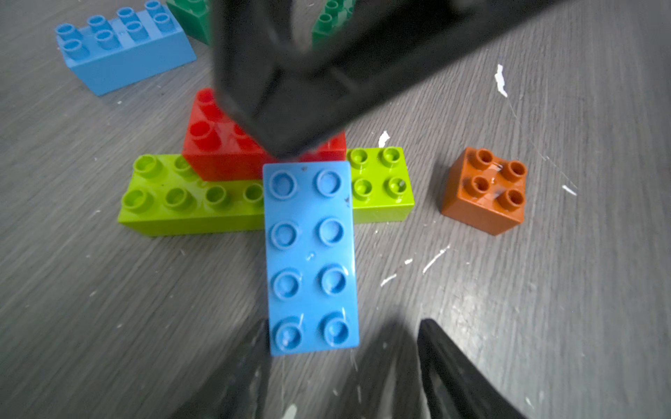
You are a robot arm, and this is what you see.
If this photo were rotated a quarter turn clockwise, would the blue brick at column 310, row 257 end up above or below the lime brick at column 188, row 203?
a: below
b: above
a
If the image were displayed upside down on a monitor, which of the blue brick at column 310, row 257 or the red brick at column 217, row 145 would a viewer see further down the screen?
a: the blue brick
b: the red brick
b
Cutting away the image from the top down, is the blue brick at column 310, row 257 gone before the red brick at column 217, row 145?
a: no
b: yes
a
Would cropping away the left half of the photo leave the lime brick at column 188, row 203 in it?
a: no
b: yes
a
